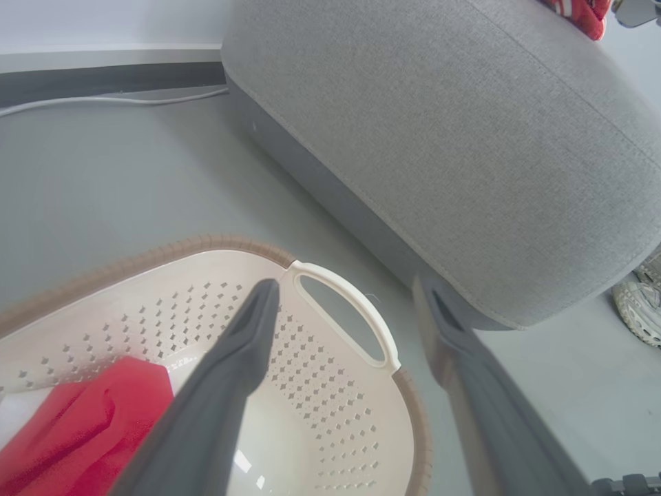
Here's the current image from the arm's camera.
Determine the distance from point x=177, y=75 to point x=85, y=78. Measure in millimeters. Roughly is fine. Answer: About 143 millimeters
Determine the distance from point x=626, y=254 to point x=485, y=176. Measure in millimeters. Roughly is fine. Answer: About 151 millimeters
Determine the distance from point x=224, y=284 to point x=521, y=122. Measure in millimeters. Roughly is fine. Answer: About 290 millimeters
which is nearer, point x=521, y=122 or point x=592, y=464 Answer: Point x=521, y=122
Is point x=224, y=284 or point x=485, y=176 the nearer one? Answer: Point x=224, y=284
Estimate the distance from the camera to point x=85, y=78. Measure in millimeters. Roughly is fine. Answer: About 479 millimeters
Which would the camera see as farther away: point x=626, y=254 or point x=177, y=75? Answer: Point x=177, y=75
